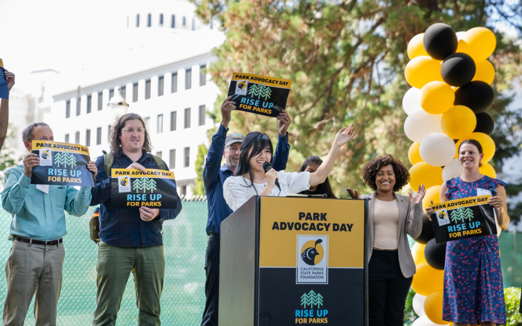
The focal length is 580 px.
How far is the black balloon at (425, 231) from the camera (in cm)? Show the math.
Edges: (425, 214), (416, 241)
Real size across the view ~ 28.6 cm
Size in pixels = sqrt((425 - 416)**2 + (241 - 214)**2) = 28 px
Distance from the camera = focal length * real size / size in pixels = 580 * 28.6 / 28 = 592.4 cm
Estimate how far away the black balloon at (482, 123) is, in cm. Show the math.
Edges: (484, 111), (484, 133)
Real size across the view ~ 23.0 cm
Size in pixels = 133 - 111 = 22 px
Distance from the camera = focal length * real size / size in pixels = 580 * 23.0 / 22 = 606.4 cm
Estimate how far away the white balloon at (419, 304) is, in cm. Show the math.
Edges: (419, 294), (418, 316)
Real size across the view ~ 24.4 cm
Size in pixels = sqrt((419 - 418)**2 + (316 - 294)**2) = 22 px
Distance from the camera = focal length * real size / size in pixels = 580 * 24.4 / 22 = 643.3 cm
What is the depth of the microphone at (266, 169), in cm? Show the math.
Edges: (268, 162), (280, 191)
Real size across the view ~ 19.4 cm
Size in pixels = sqrt((280 - 268)**2 + (191 - 162)**2) = 31 px
Distance from the camera = focal length * real size / size in pixels = 580 * 19.4 / 31 = 363.0 cm
